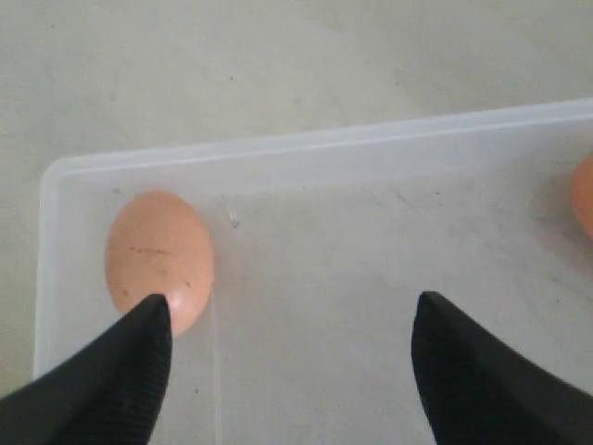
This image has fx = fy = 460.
<question>In three-dimensional space, how far apart are the point at column 470, row 342 and the point at column 230, row 43, in m?</question>
<answer>0.192</answer>
<question>depth of the point at column 54, row 118
[m]</question>
<answer>0.241</answer>
<question>What depth would a depth sensor at the camera report for the point at column 230, row 43, in m?</question>
<answer>0.233</answer>
<question>Looking at this photo, what's the depth of the point at column 470, row 342, in m?</question>
<answer>0.090</answer>
